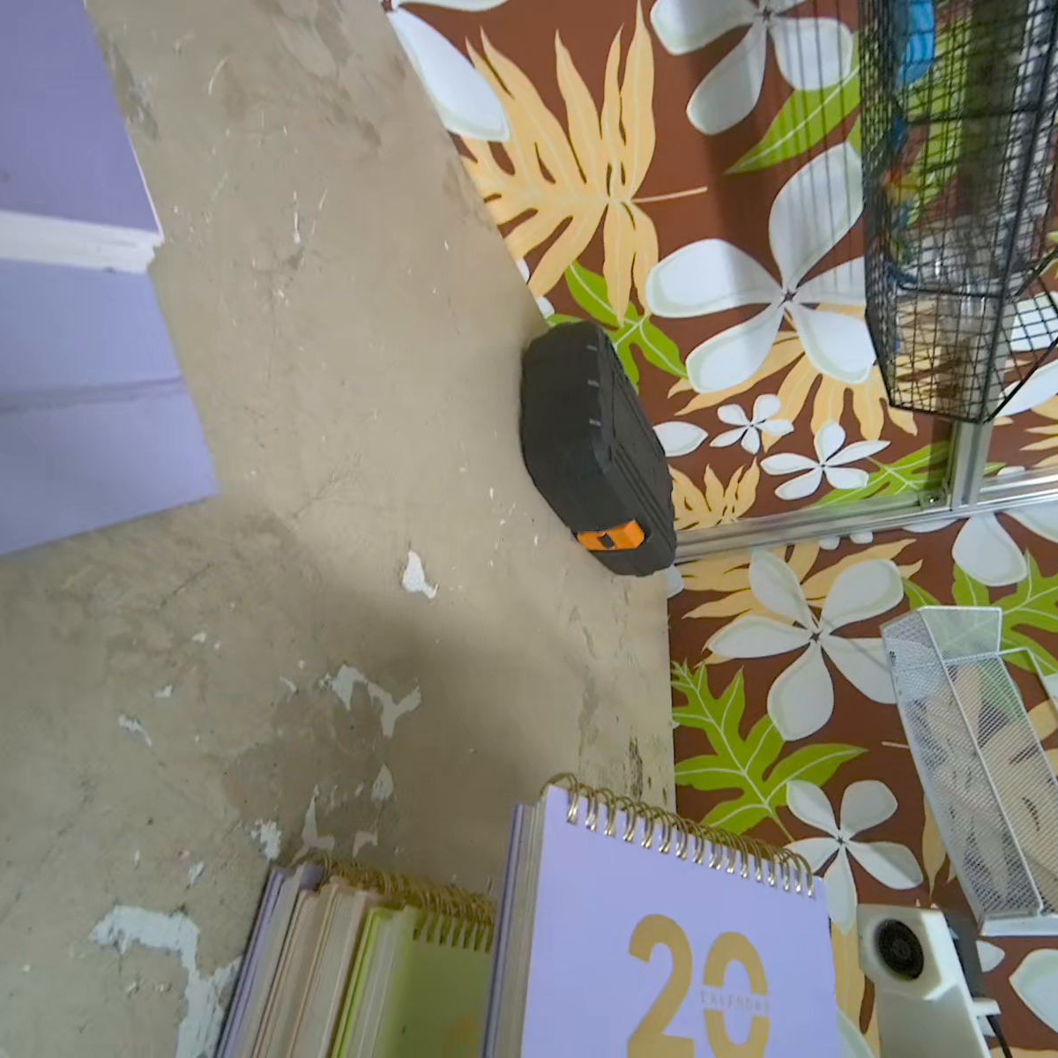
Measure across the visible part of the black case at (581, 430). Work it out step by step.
Real span ≈ 23.6 cm
Opposite edges: (538, 338), (648, 573)
Apparent span = √((648 - 538)² + (573 - 338)²) = 259 px
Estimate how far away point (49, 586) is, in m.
0.164
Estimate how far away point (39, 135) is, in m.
0.169
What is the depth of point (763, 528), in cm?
87.7
